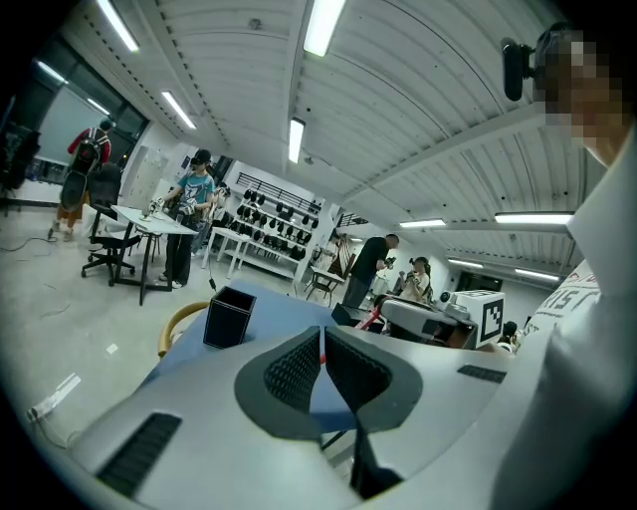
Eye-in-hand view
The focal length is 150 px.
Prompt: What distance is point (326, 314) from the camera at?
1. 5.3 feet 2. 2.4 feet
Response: 2

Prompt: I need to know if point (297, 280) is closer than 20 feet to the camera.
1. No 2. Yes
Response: 2

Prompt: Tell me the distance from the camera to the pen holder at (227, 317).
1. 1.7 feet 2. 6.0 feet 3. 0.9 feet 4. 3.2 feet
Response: 3

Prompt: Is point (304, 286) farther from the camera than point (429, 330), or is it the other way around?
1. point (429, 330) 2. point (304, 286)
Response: 2

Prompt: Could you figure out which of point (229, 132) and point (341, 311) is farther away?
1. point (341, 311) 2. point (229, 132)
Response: 2

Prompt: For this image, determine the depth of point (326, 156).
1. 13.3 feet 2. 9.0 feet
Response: 2

